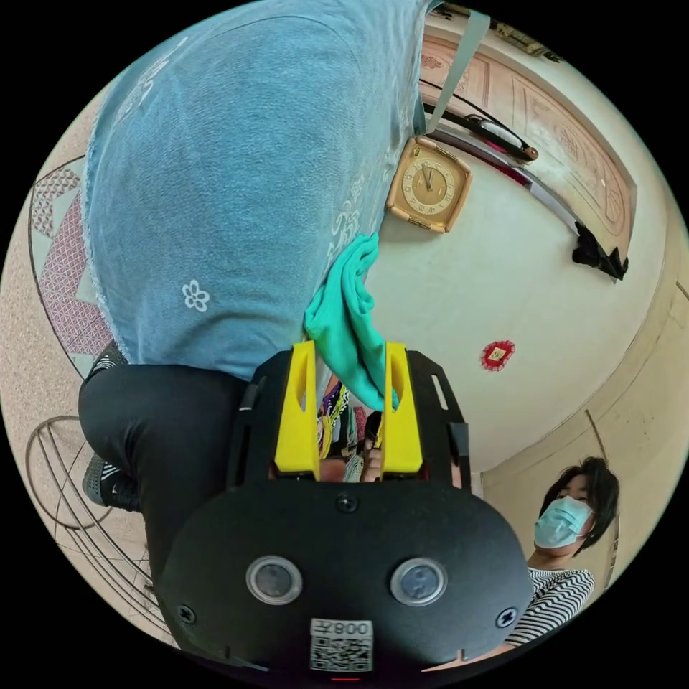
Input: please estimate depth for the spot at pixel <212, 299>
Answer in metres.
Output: 0.187
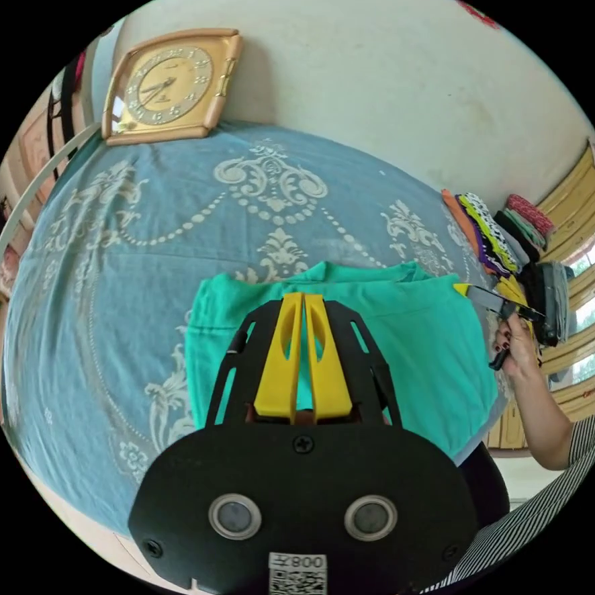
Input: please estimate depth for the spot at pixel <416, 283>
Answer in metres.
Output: 0.555
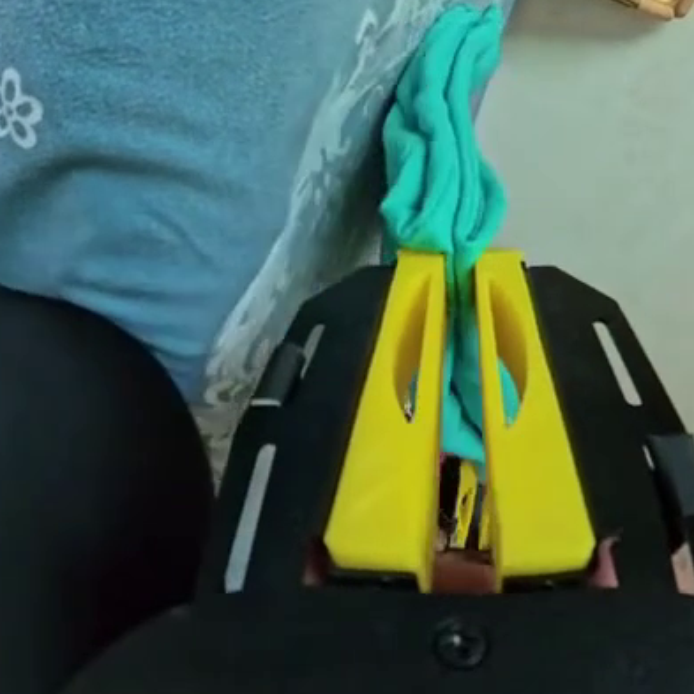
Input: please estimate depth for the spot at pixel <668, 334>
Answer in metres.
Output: 2.117
